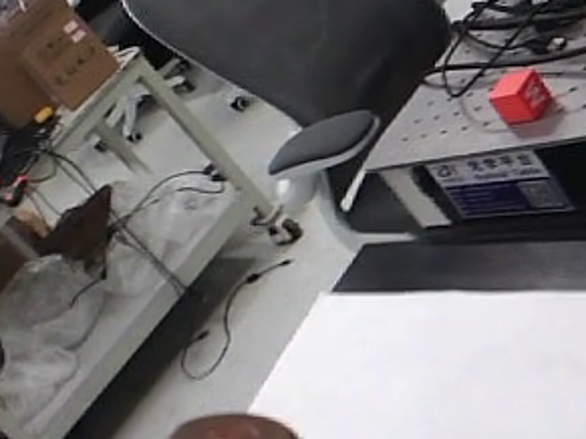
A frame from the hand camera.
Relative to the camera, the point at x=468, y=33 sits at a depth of 1002 mm.
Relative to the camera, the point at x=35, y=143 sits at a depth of 2479 mm.
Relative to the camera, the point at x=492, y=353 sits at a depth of 726 mm.
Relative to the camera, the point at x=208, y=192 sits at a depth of 2804 mm.
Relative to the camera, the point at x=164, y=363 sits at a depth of 2673 mm.
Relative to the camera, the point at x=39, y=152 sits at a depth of 2477 mm.
